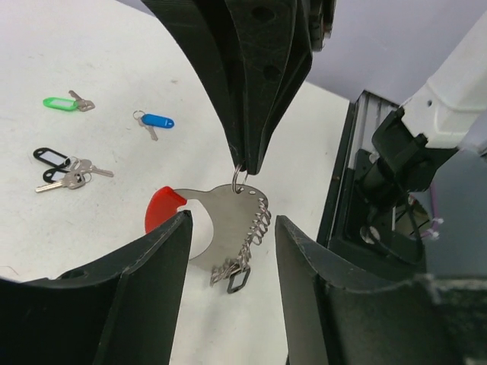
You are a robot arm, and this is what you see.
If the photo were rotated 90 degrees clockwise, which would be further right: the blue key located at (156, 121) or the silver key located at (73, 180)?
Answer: the blue key
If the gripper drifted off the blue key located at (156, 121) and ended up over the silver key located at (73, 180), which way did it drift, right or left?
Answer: left
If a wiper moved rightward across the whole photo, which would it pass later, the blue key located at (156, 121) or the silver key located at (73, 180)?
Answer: the blue key
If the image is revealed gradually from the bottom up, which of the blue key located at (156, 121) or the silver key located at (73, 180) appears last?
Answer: the blue key
